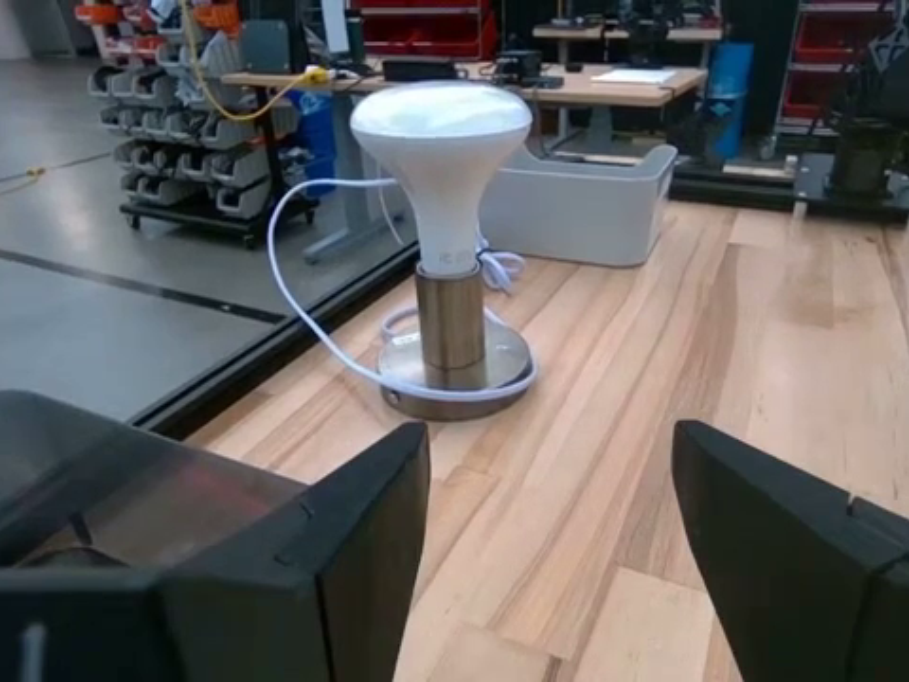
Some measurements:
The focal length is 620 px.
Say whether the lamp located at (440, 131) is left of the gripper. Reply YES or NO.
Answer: YES
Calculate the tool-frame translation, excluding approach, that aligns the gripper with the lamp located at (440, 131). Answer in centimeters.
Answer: left 4.0; up 5.2
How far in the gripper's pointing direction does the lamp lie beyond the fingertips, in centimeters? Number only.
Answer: 21.3
